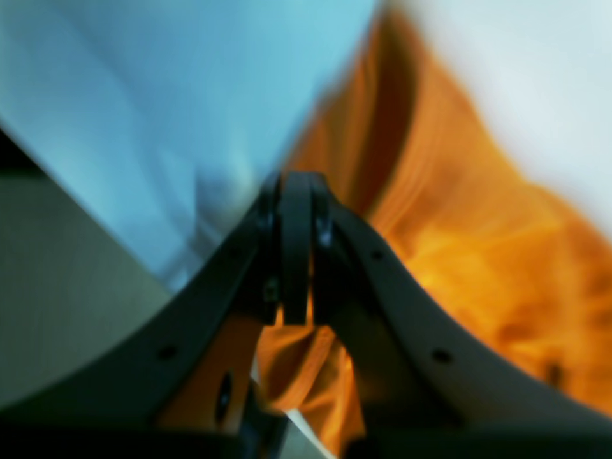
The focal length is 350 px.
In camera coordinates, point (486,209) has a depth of 165 millimetres.
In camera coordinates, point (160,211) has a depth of 201 millimetres.
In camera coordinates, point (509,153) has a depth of 167 millimetres.
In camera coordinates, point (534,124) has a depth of 163 millimetres.
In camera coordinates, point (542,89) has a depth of 159 millimetres.
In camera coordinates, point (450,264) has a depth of 165 millimetres.
